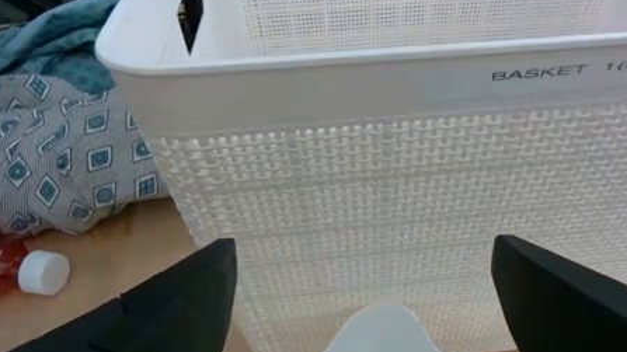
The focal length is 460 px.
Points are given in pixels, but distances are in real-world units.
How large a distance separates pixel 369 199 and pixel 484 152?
0.140 ft

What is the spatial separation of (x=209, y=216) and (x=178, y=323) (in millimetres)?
91

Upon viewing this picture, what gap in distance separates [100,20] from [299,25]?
271 mm

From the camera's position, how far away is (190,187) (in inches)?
5.99

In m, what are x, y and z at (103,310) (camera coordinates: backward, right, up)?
(-0.071, -0.032, -0.021)

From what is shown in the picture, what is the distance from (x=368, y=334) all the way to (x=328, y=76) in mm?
145

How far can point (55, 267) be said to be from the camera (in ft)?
1.083

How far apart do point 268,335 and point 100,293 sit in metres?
0.165

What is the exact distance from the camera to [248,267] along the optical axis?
0.186 m

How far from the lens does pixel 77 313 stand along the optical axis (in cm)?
32.2

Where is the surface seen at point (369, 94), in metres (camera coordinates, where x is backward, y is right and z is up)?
(-0.132, 0.016, 0.023)

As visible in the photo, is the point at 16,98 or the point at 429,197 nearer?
the point at 429,197

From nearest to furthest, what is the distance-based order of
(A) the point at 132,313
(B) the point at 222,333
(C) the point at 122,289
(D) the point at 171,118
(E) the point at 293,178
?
1. (A) the point at 132,313
2. (B) the point at 222,333
3. (D) the point at 171,118
4. (E) the point at 293,178
5. (C) the point at 122,289

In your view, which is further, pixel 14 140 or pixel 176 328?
pixel 14 140

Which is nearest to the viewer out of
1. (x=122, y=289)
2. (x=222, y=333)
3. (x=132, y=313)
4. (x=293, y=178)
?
(x=132, y=313)

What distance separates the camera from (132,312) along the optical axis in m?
0.070

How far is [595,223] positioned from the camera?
182 mm

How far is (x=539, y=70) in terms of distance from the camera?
0.130 metres

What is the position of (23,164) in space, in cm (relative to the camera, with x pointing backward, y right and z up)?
(-34.6, -21.5, 0.8)

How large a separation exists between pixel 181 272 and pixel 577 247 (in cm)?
17.7

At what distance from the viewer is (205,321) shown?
0.275 ft

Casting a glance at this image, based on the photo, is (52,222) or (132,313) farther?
(52,222)

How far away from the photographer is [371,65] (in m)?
0.125
